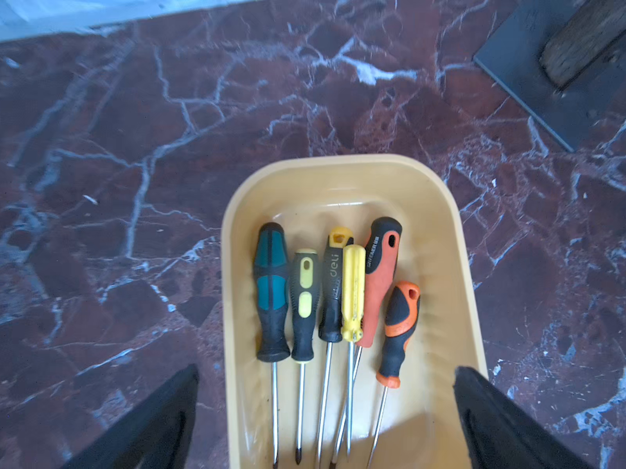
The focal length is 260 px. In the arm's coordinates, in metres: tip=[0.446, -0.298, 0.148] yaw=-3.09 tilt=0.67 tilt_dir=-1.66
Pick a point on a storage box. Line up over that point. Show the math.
Storage box: pixel (454, 283)
Going straight down, the gripper lands at: (307, 330)
Error right in the image ≈ 0.104 m
Error up in the image ≈ 0.034 m
Image right, in the arm's axes = (cos(yaw), sin(yaw)) = (cos(-3.09), sin(-3.09)) = (-0.999, -0.052)
Image up, in the arm's axes = (-sin(yaw), cos(yaw)) = (0.052, -0.999)
Move = error right · image right + error up · image up = 0.104 · (-0.999, -0.052) + 0.034 · (0.052, -0.999) = (-0.102, -0.039) m
Target = tip + move = (0.446, -0.298) + (-0.102, -0.039) = (0.344, -0.337) m
Distance to move = √((-0.102)² + (-0.039)²) = 0.109 m
Lined up already (within 0.02 m)? 0.109 ≥ 0.02, so no
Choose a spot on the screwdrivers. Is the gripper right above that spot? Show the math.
Screwdrivers: pixel (332, 308)
Going straight down, the gripper lands at: (307, 330)
Error right in the image ≈ 0.020 m
Error up in the image ≈ 0.015 m
Image right, in the arm's axes = (cos(yaw), sin(yaw)) = (cos(-3.09), sin(-3.09)) = (-0.999, -0.052)
Image up, in the arm's axes = (-sin(yaw), cos(yaw)) = (0.052, -0.999)
Move = error right · image right + error up · image up = 0.020 · (-0.999, -0.052) + 0.015 · (0.052, -0.999) = (-0.019, -0.016) m
Target = tip + move = (0.446, -0.298) + (-0.019, -0.016) = (0.427, -0.314) m
Distance to move = √((-0.019)² + (-0.016)²) = 0.025 m
Lined up (within 0.02 m)? 0.025 ≥ 0.02, so no
